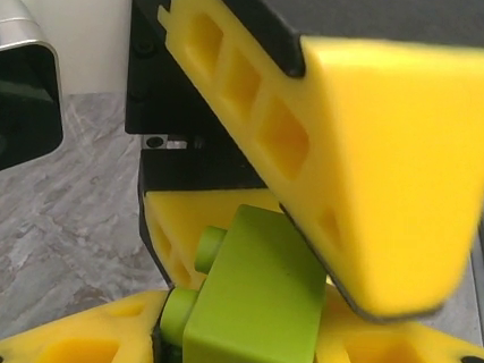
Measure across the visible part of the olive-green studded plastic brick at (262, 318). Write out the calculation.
True size ≈ 2.4 cm
Edge pixels: (166, 302), (317, 328)
Size in pixels = √((317 − 166)² + (328 − 302)²) = 153 px
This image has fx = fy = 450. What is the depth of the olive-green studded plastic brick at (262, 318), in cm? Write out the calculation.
Depth = focal length × true size ÷ size in pixels = 450 × 2.4 ÷ 153 = 7.1 cm
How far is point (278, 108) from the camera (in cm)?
6.6
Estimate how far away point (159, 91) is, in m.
0.123
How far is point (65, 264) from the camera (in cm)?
48.6
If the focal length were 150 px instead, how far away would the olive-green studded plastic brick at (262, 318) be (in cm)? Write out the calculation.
Depth = focal length × true size ÷ size in pixels = 150 × 2.4 ÷ 153 = 2.4 cm
